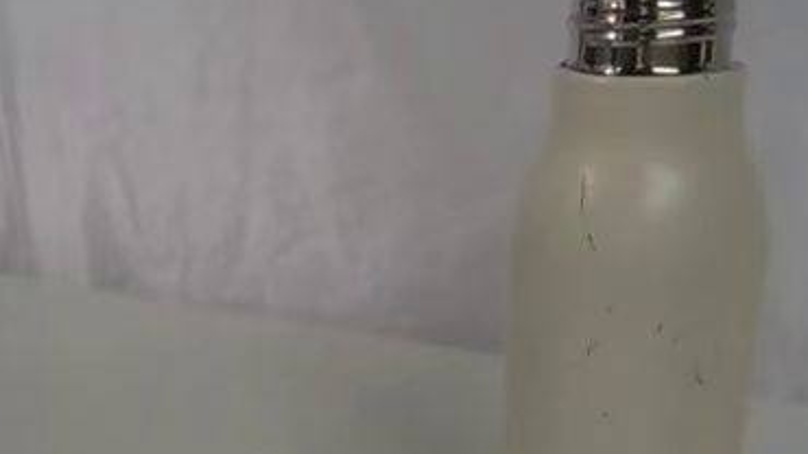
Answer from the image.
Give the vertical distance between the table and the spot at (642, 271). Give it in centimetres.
16.2 cm
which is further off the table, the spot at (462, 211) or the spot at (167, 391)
the spot at (462, 211)
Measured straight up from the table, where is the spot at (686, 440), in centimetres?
11.3 cm
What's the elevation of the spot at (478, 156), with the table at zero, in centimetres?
11.2 cm
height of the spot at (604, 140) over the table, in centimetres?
19.2 cm
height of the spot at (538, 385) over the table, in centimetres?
12.7 cm
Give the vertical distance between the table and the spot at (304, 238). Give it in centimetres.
4.2 cm
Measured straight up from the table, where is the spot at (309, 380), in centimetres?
0.0 cm
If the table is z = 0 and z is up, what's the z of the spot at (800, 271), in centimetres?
5.4 cm
